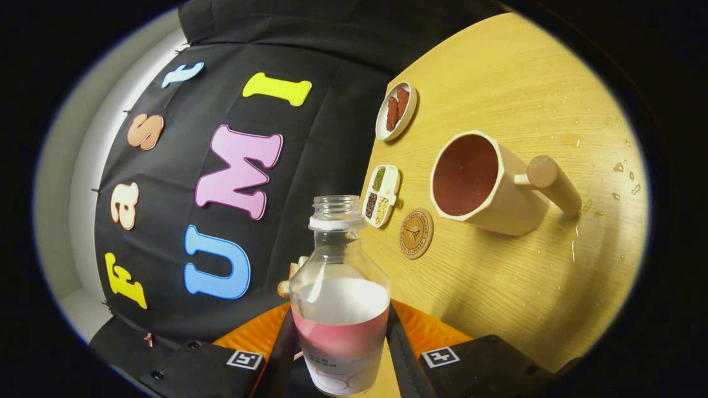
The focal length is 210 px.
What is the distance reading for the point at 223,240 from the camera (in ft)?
2.099

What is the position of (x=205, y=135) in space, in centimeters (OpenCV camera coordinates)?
(-57.7, -30.7, 65.0)

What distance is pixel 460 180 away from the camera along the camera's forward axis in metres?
0.196

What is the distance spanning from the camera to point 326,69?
0.796 meters

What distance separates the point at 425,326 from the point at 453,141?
0.571 ft

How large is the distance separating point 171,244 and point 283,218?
49.6cm

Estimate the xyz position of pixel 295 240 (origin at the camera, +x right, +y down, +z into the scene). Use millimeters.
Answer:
(-202, 163, 704)

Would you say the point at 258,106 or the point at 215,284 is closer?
the point at 215,284

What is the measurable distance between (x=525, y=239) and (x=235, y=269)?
2.666 feet

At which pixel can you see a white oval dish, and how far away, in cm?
(396, 111), 58.0 cm

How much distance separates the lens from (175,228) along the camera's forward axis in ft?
1.941

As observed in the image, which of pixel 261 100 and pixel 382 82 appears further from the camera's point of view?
pixel 382 82

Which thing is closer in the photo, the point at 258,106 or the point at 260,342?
the point at 260,342

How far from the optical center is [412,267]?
0.345m

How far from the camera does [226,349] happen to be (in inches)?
2.18

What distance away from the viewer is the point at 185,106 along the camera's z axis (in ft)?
2.061

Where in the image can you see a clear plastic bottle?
(340, 286)

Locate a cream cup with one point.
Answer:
[485, 182]

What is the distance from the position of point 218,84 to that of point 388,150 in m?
0.834

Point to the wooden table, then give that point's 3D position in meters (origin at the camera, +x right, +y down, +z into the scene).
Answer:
(506, 278), at (0.176, 0.098, 0.177)

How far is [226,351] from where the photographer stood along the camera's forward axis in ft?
0.175

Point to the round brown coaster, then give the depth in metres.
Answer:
[416, 233], 0.365 metres
